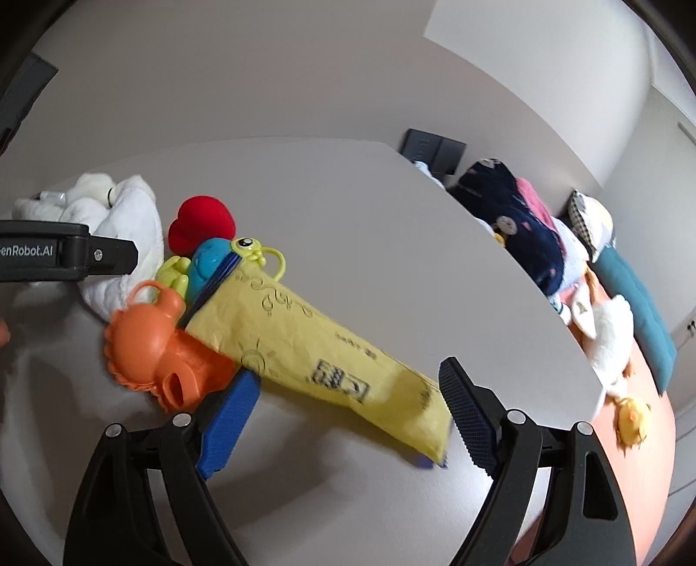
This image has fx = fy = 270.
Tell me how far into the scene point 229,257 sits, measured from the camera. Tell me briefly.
Approximately 127 millimeters.
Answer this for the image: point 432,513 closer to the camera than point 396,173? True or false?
True
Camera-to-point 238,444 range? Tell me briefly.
101 millimeters or so.
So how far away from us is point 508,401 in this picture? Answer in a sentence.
It's roughly 150 millimeters from the lens.
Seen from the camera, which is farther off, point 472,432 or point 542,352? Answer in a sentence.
Point 542,352 is further.
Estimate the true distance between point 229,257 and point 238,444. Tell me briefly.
~92 millimeters
